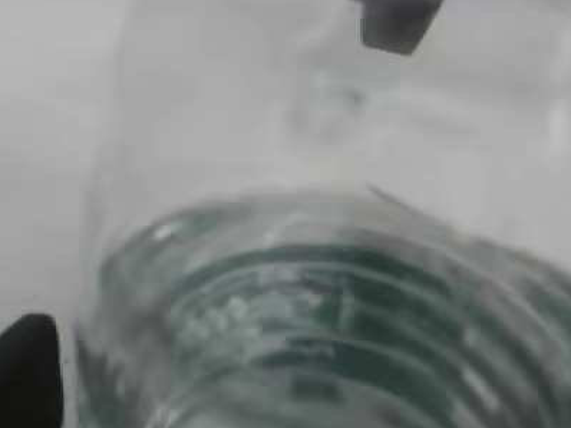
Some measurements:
**If I'm looking through this camera, how far away is the point at <116, 121>? No need to be exact.**
32 cm.

**If I'm looking through this camera, how far away is the point at <35, 250>? No need to be exact.**
23 cm.

**If I'm looking through this camera, how far away is the point at <180, 68>? No need to be exact.**
37 cm.

**If I'm looking through this camera, how far away is the point at <71, 6>? No need to be exact.**
41 cm.

**If I'm looking through this camera, how far away is the point at <171, 151>? No need to be exact.**
31 cm.

